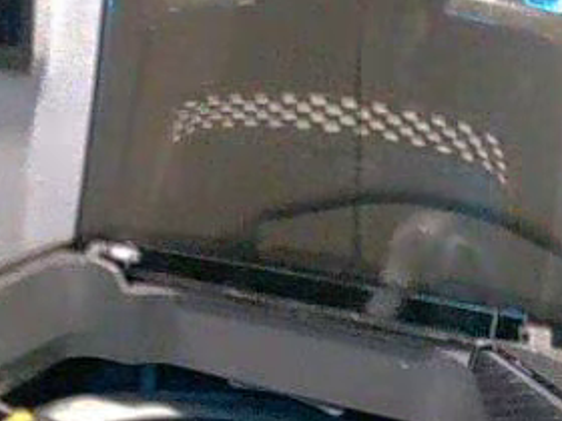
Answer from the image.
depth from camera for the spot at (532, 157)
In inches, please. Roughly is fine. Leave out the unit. 25
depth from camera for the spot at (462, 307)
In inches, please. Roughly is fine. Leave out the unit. 26
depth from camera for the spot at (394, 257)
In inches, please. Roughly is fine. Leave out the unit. 27
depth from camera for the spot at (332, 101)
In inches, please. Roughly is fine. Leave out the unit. 27
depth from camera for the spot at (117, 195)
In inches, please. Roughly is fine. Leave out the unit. 29
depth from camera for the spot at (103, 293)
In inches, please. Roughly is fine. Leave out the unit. 27
